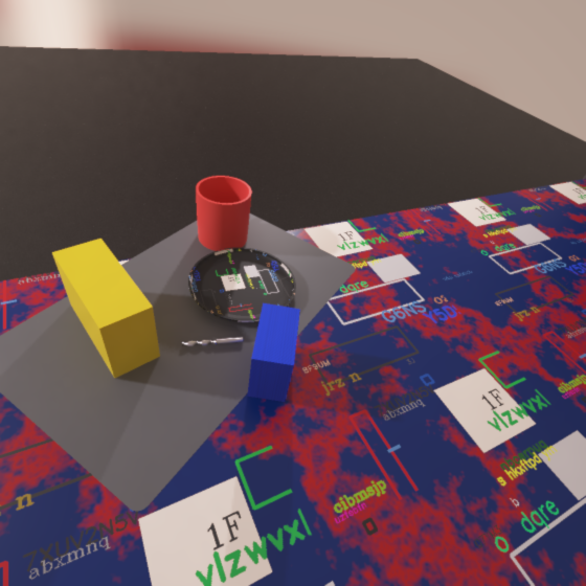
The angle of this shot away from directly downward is 46 degrees.
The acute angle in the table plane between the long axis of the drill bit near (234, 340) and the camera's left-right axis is 12 degrees.
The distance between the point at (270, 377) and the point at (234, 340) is 3.8 inches.
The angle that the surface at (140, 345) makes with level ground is 90 degrees.
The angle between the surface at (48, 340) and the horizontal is 0 degrees.
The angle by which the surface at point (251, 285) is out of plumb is 90 degrees.
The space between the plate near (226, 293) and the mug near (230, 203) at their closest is 0.2 inches.
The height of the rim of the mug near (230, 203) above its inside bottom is 3.3 inches.
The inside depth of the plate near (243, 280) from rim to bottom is 0.4 inches.
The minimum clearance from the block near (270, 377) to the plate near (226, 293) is 1.0 inches.
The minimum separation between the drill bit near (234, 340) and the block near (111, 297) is 1.1 inches.
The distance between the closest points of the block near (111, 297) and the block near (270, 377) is 4.4 inches.
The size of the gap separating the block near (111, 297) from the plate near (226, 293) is 3.0 inches.
